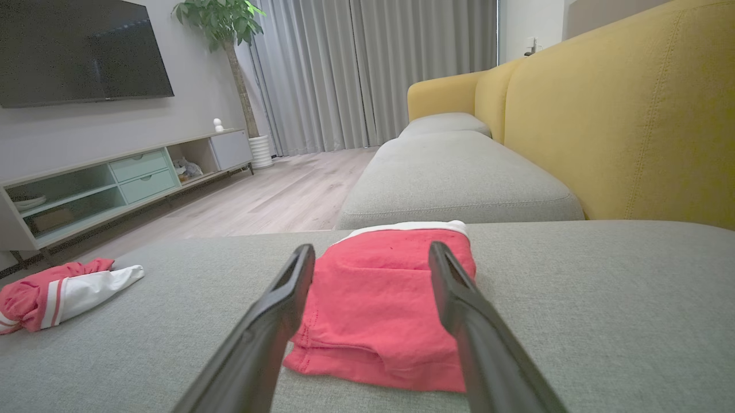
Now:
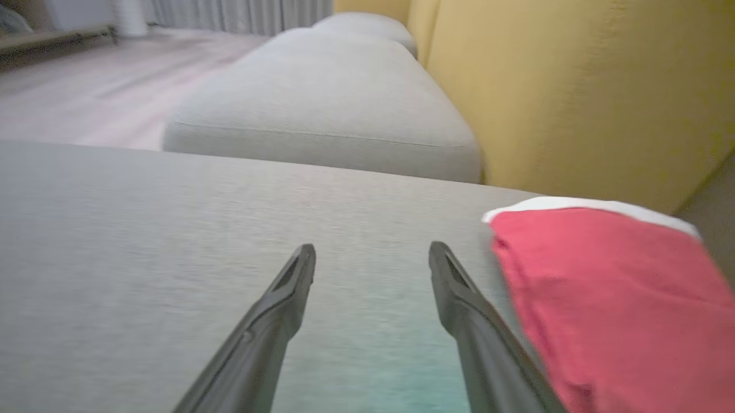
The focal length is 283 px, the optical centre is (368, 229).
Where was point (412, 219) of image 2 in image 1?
[546, 240]
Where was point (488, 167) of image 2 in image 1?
[589, 210]
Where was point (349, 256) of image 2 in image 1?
[516, 259]
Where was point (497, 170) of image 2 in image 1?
[597, 211]
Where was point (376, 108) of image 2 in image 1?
[483, 183]
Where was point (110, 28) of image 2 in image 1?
[248, 164]
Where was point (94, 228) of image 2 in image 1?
hidden
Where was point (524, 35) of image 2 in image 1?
[592, 111]
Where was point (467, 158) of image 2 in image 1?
[568, 206]
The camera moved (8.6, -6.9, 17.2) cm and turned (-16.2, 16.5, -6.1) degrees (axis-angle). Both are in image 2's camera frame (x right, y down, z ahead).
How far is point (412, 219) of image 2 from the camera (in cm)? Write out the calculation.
In image 1: (546, 240)
Lens distortion: small
With the camera's turn undone = (546, 240) rotated by (16.2, -16.5, 6.1) degrees = (452, 175)
Shift in y = 175 − 219 = -44 px
Pixels from centre = 175 − 229 = -54 px
Depth = (focal length × move down − pixels from centre × move ahead) / shift = (283 × (-6.9) − (-54) × 17.2) / (-44) = (-1952.7 − (-928.8)) / (-44) = -1023.9 / (-44) = 23.3 cm
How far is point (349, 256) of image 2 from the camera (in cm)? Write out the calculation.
In image 1: (516, 259)
Lens distortion: small
With the camera's turn undone = (516, 259) rotated by (16.2, -16.5, 6.1) degrees = (424, 189)
Shift in x = 424 − 349 = 75 px
Pixels from centre = 424 − 368 = 56 px
Depth = (focal length × move right − pixels from centre × move ahead) / shift = (283 × 8.6 − 56 × 17.2) / 75 = (2433.8 − 963.2) / 75 = 1470.6 / 75 = 19.6 cm
